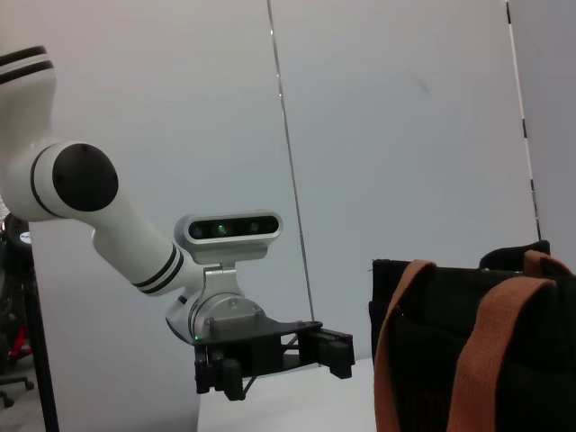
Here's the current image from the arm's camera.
Query: distance from camera to the surface at [68, 160]? I need it in cm.
Result: 45.6
Query: How far off is the surface at [457, 231] from whoever took this picture? I need it in cm.
Result: 90.0
Query: If you measured straight from the surface at [457, 231] to the surface at [171, 209] with a ruler, what would you get? I need it in cm.
Result: 46.2
Query: How far away from the viewer does the surface at [432, 177] sit? I need it in cm.
Result: 88.6
